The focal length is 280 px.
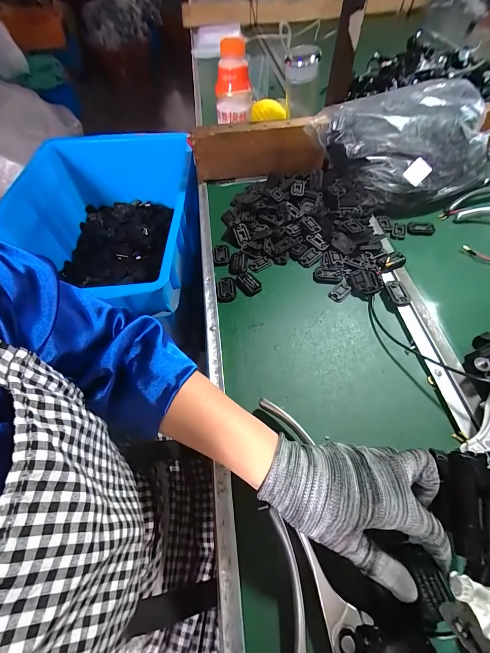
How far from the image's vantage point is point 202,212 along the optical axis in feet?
1.745

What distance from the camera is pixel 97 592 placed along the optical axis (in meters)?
0.178

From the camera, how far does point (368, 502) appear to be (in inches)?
8.21

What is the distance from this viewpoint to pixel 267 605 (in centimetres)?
23.6

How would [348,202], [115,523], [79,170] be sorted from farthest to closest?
1. [79,170]
2. [348,202]
3. [115,523]

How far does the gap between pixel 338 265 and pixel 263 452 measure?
1.027 ft

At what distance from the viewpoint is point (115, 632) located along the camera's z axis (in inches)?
7.56

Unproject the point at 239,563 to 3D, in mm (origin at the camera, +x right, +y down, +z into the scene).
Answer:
(-5, 211, 253)

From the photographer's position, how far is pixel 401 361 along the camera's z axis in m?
0.359

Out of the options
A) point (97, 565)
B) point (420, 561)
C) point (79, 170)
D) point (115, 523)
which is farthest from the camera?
point (79, 170)

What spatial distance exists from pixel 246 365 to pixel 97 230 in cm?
72.9

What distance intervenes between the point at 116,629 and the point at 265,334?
0.971 ft

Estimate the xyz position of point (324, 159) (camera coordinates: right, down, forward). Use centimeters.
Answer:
(15.4, -32.3, 54.9)

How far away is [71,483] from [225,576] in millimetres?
172

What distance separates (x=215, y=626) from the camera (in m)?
0.325

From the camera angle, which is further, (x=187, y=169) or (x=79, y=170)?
(x=79, y=170)

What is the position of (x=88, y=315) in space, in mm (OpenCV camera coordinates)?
(-137, -10, 248)

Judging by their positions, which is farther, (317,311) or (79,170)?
(79,170)

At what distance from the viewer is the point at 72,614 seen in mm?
160

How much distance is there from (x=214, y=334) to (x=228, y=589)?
10.07 inches

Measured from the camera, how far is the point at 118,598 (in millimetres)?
191

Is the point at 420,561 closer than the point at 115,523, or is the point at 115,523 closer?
the point at 115,523

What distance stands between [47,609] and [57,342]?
156mm
